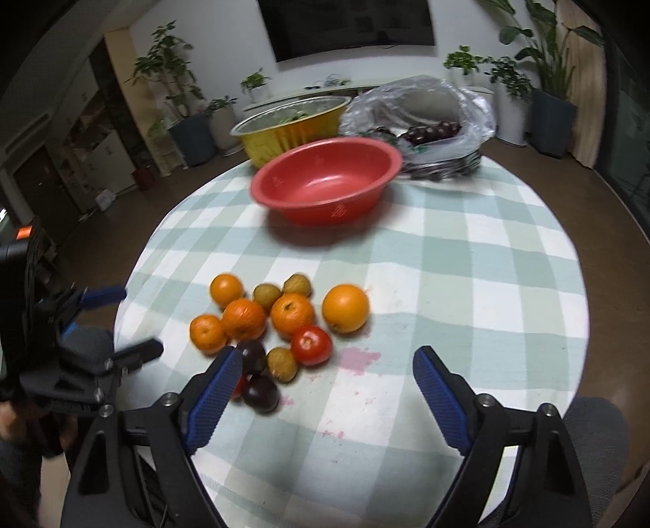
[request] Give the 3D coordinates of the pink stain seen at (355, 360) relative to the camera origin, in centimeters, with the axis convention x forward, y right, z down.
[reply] (18.7, 2.3, 6.0)
